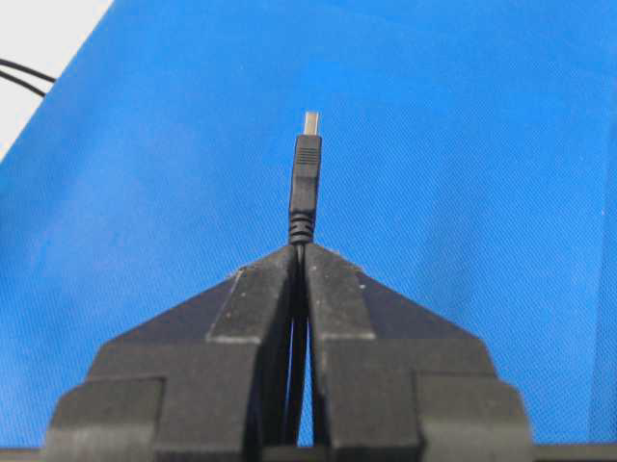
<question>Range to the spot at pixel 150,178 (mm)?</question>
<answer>270 mm.</answer>
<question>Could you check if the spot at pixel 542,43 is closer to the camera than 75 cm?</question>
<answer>Yes.</answer>
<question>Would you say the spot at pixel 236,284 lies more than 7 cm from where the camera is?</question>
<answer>Yes.</answer>
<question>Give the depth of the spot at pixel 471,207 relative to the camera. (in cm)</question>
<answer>25.8 cm.</answer>
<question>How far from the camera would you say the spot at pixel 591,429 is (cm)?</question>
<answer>21.2 cm.</answer>
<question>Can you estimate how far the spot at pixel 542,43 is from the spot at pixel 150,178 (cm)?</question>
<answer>19.8 cm.</answer>
